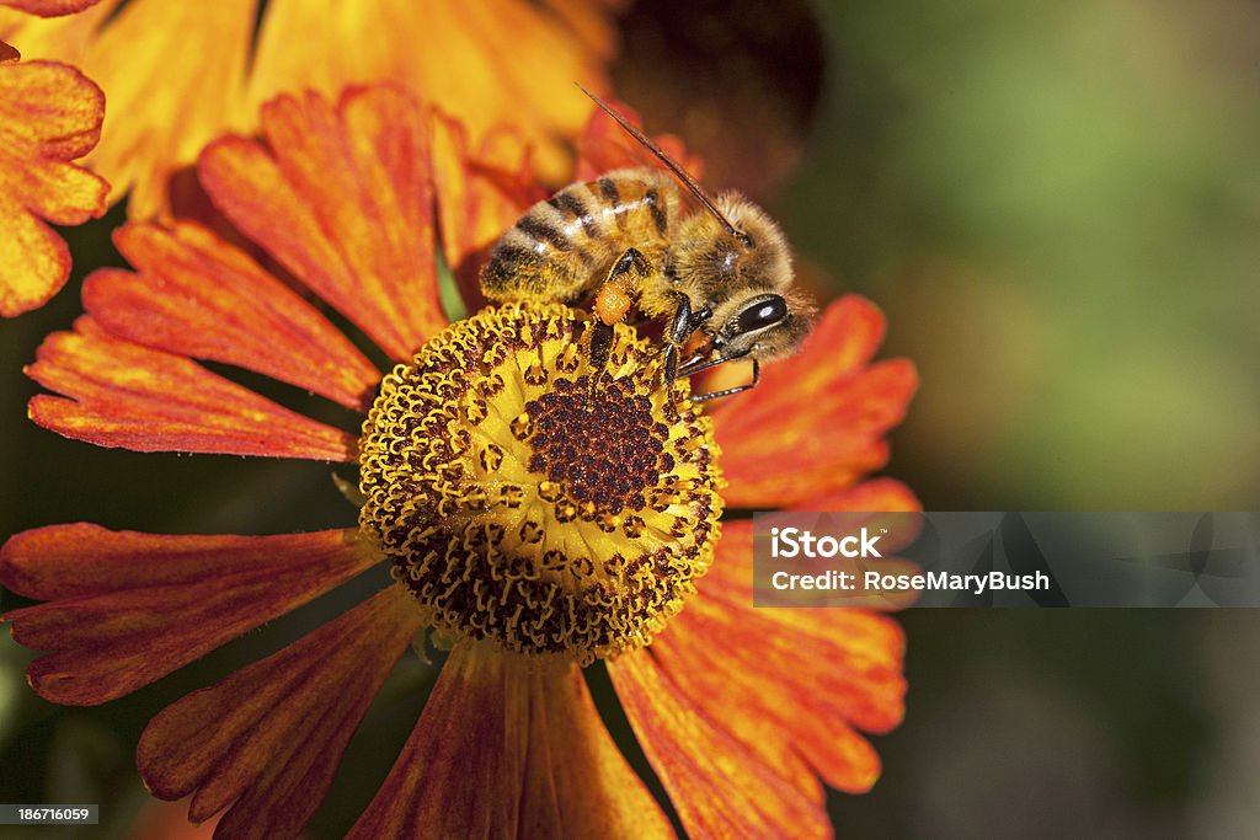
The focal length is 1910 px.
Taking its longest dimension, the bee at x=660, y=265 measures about 1.3 cm.
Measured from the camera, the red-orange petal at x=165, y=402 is 7.5 cm away.
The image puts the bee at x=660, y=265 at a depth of 7.9 cm.
